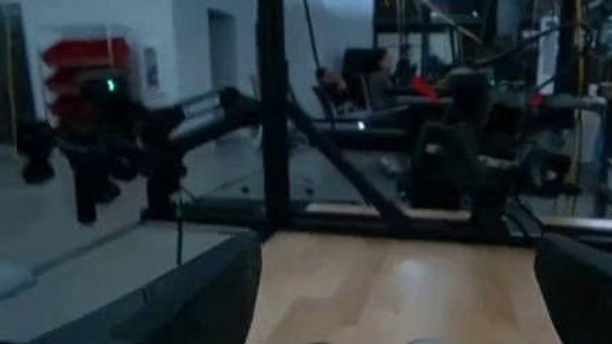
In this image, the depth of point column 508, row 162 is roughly 548 mm.
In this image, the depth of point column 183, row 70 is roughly 5017 mm.
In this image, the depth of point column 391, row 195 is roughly 767 mm.
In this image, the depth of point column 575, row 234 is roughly 670 mm.
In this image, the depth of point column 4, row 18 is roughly 4919 mm.
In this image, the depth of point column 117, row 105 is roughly 788 mm.
